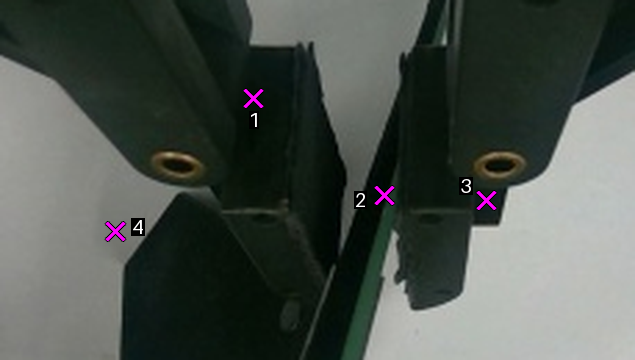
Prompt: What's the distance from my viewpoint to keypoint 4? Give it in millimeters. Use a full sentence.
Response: Keypoint 4 sits 239 mm from the camera.

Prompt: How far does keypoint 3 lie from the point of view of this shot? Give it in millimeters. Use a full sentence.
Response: The camera is separated from keypoint 3 by 92 mm.

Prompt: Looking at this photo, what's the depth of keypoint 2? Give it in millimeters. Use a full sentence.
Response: The z-distance from the camera to keypoint 2 is 95 mm.

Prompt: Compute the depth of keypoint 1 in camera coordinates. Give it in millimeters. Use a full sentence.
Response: Looking through the camera, keypoint 1 is about 89 mm away.

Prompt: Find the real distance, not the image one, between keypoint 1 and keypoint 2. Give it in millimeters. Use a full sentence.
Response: The Euclidean distance from keypoint 1 to keypoint 2 measures 25 mm.

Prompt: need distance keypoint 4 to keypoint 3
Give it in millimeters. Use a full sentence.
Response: distance from keypoint 4 to keypoint 3 is roughly 179 mm

